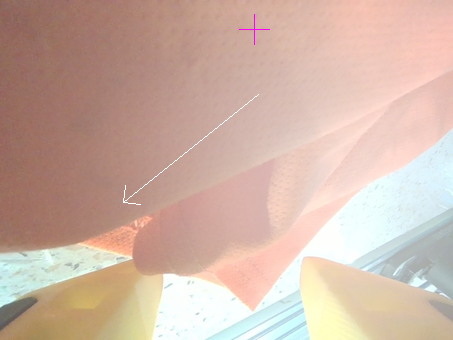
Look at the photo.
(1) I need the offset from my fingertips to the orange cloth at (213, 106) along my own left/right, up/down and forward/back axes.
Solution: The orange cloth at (213, 106) is 0.1 inches left, 2.3 inches up and 0.5 inches back.
